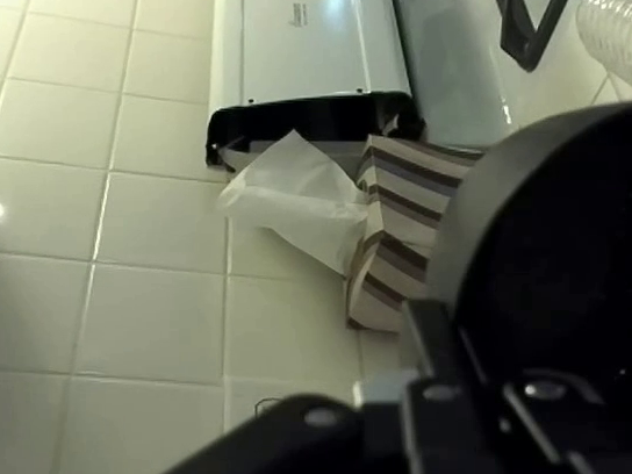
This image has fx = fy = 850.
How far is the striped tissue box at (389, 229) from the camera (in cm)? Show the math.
Physical span ≈ 15.4 cm
Opposite edges: (350, 324), (425, 144)
Span in pixels = sqrt((425 - 350)^2 + (324 - 144)^2) = 195 px
Distance = focal length * physical span / span in pixels = 850 * 15.4 / 195 = 67.1 cm
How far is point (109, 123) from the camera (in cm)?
80.9
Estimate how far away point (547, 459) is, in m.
0.110
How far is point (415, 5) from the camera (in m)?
1.004
